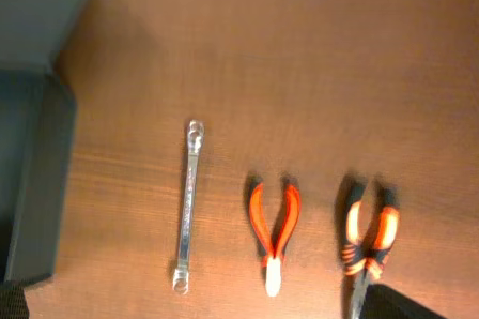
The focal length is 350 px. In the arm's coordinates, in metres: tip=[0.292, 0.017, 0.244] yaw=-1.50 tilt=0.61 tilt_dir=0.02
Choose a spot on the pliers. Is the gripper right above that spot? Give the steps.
Pliers: pixel (274, 248)
Spot straight below the gripper: (185, 255)
Offset right in the image ≈ 0.089 m
Offset up in the image ≈ 0.008 m
Image right, in the arm's axes = (cos(yaw), sin(yaw)) = (cos(-1.50), sin(-1.50)) = (0.071, -0.997)
Image up, in the arm's axes = (-sin(yaw), cos(yaw)) = (0.997, 0.071)
Move = offset right × image right + offset up × image up = 0.089 × (0.071, -0.997) + 0.008 × (0.997, 0.071) = (0.014, -0.088) m
Target = tip + move = (0.292, 0.017) + (0.014, -0.088) = (0.306, -0.071) m
Distance to move = √(0.014² + (-0.088)²) = 0.089 m
Lined up (within 0.02 m)? 0.089 ≥ 0.02, so no
